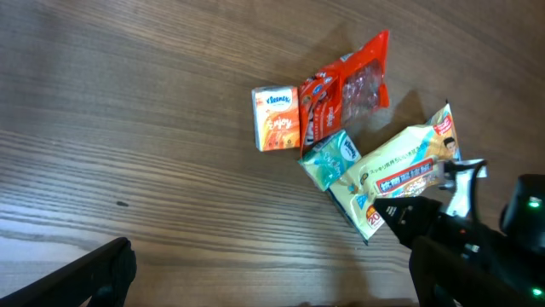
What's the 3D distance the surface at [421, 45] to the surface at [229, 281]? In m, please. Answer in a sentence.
Taking depth into account, the surface at [421, 45] and the surface at [229, 281] are 0.440 meters apart.

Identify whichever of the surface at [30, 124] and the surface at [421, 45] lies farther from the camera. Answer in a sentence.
Comparing the surface at [421, 45] and the surface at [30, 124], the more distant object is the surface at [421, 45].

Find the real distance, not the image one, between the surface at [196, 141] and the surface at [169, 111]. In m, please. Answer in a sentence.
A string stretched from the surface at [196, 141] to the surface at [169, 111] would measure 0.046 meters.

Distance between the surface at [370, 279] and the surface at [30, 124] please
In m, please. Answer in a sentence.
The surface at [370, 279] and the surface at [30, 124] are 0.541 meters apart.

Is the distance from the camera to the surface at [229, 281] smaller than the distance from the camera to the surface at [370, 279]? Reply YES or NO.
YES

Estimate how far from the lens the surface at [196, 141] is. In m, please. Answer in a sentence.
Looking through the camera, the surface at [196, 141] is about 0.333 meters away.

